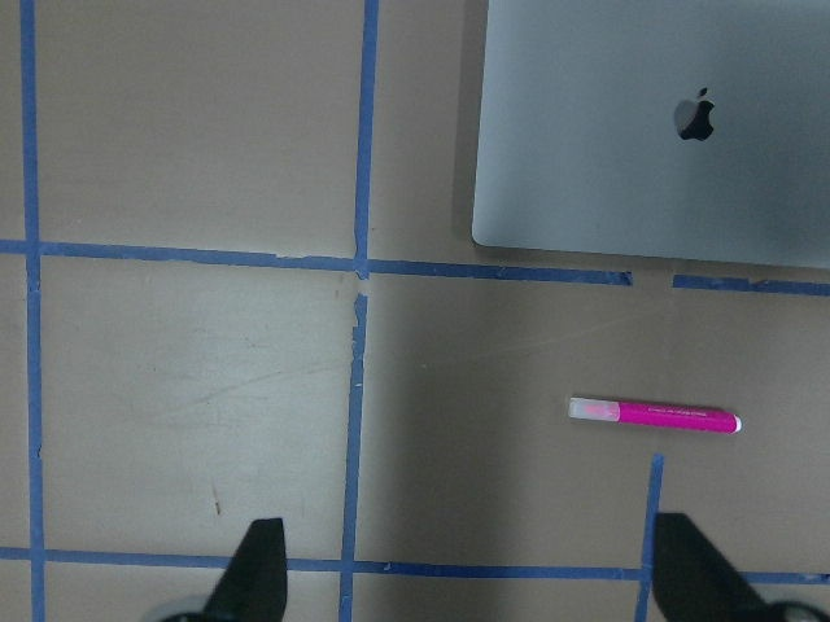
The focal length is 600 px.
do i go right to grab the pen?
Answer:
Yes.
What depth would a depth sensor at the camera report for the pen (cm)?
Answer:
46.4
